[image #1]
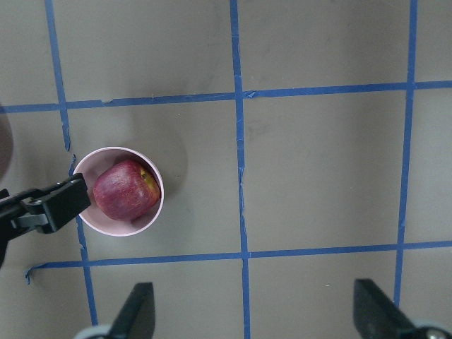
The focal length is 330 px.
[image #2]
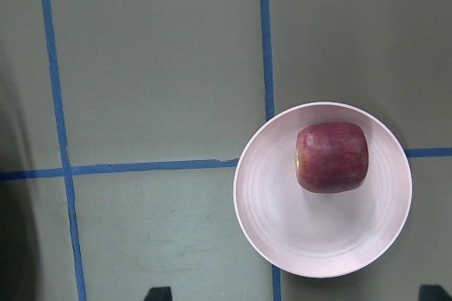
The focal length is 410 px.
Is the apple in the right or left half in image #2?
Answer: Right
